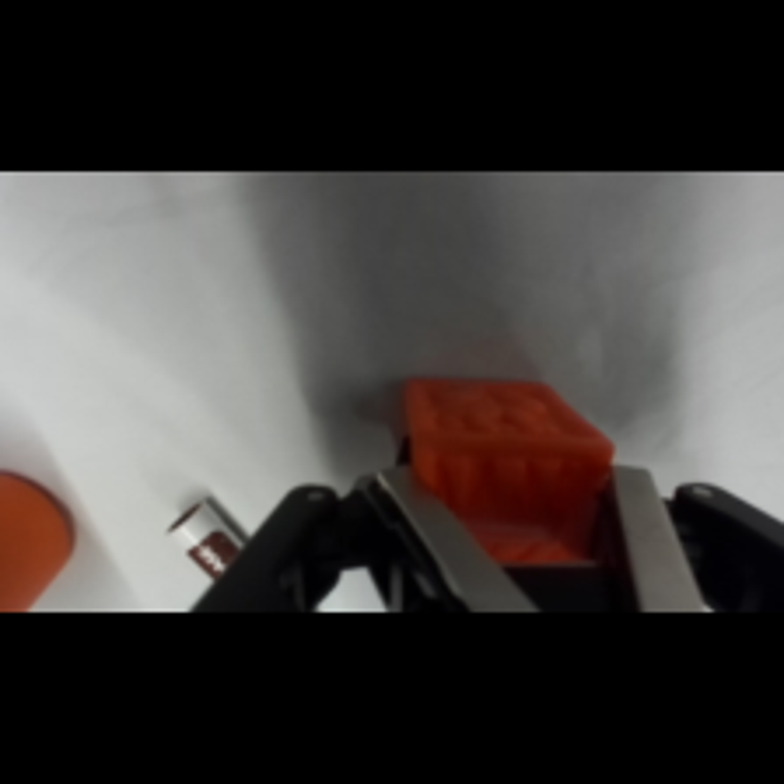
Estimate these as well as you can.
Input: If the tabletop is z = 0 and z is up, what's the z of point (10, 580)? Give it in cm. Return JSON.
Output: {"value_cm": 3.5}
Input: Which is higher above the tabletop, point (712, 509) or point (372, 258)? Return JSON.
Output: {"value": "point (712, 509)"}
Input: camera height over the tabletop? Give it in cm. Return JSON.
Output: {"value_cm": 15.4}
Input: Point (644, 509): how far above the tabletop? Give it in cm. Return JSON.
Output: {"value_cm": 7.0}
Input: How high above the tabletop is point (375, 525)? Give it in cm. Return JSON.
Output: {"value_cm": 6.2}
